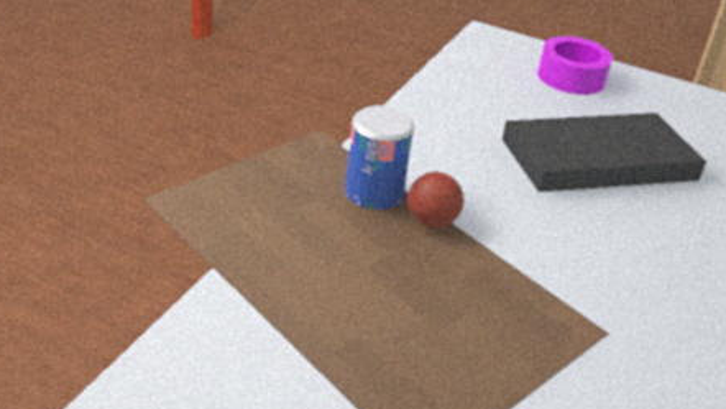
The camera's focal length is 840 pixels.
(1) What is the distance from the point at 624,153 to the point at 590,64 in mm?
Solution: 227 millimetres
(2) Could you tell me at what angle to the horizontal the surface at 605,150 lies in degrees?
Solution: 0 degrees
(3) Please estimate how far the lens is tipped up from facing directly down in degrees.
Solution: 53 degrees
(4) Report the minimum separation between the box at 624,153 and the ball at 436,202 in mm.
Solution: 131 millimetres
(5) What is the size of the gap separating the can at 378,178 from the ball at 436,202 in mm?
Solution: 13 millimetres
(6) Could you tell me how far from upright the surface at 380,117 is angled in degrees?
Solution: 90 degrees
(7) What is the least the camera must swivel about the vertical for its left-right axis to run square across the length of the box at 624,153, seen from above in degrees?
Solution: 71 degrees
